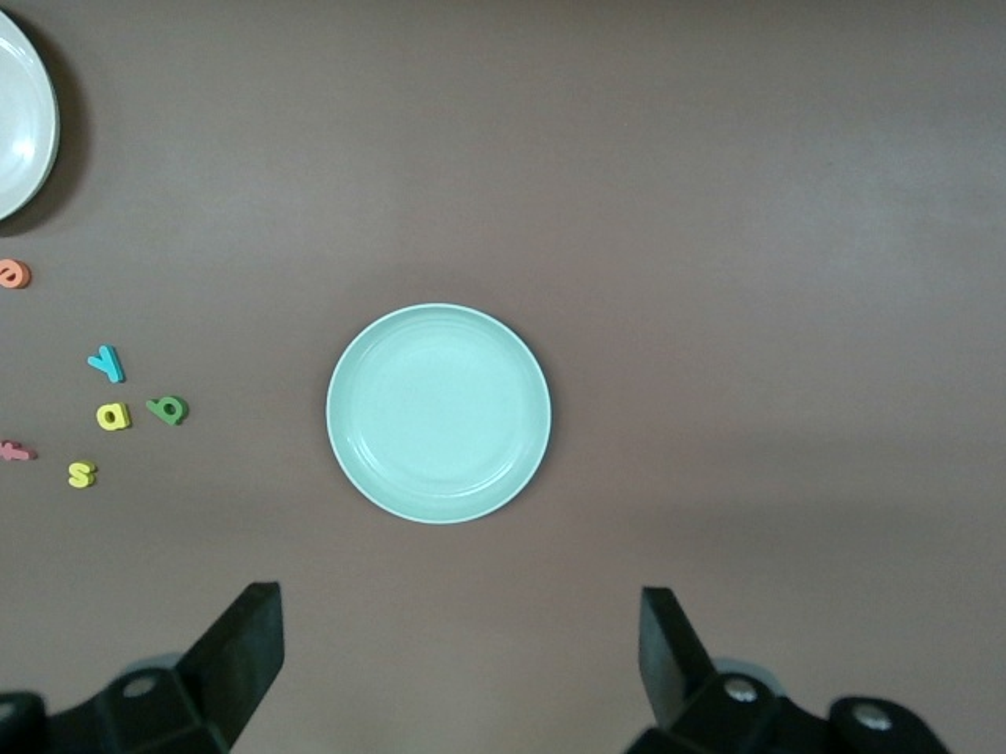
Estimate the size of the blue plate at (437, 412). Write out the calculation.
True span ≈ 19.8 cm
Edges: (327, 413), (549, 413)
Span in pixels = 549 - 327 = 222 px
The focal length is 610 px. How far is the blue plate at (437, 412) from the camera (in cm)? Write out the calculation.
Depth = focal length · true span / span in pixels = 610 · 19.8 / 222 = 54.4 cm
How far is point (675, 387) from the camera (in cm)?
55.3
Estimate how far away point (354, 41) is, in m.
0.518
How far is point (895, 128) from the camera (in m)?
0.516
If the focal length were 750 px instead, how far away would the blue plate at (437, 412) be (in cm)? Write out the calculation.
Depth = focal length · true span / span in pixels = 750 · 19.8 / 222 = 66.9 cm
